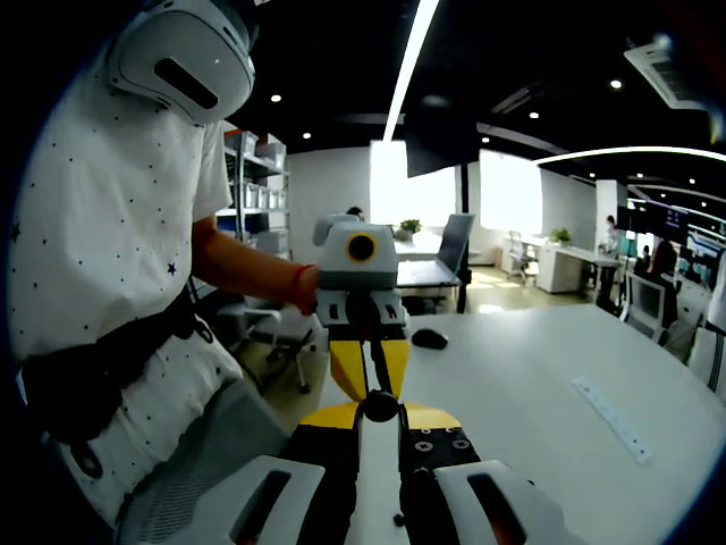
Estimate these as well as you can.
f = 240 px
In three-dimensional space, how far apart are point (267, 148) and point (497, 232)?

432 centimeters

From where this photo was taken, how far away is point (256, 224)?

272 centimeters

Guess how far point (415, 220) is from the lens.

317 centimeters

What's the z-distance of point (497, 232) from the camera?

435 centimeters

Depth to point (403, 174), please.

391 centimeters

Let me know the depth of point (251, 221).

259 centimeters

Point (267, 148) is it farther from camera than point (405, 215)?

no

